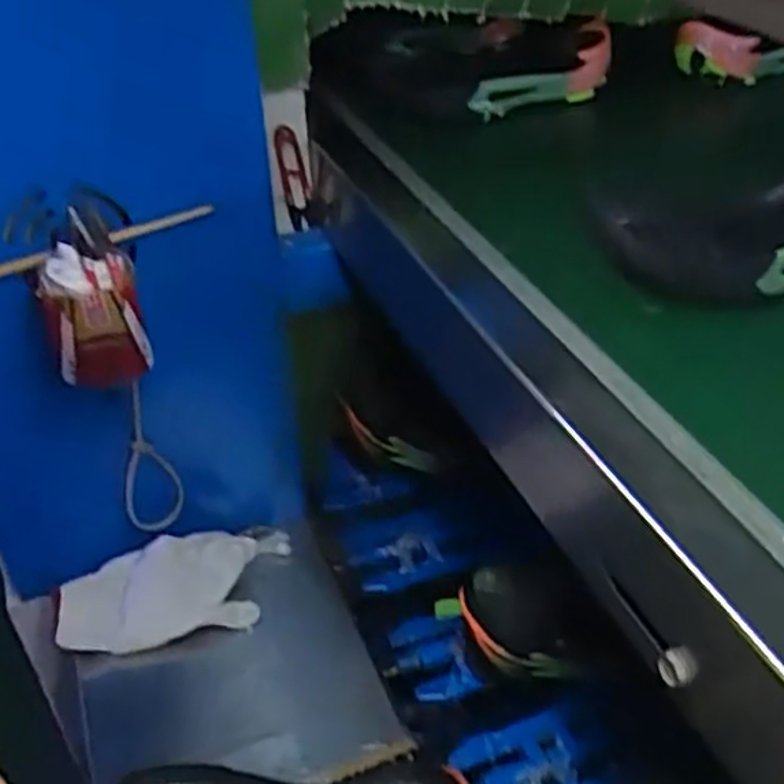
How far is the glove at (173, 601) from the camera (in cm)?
81.6
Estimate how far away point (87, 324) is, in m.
0.628
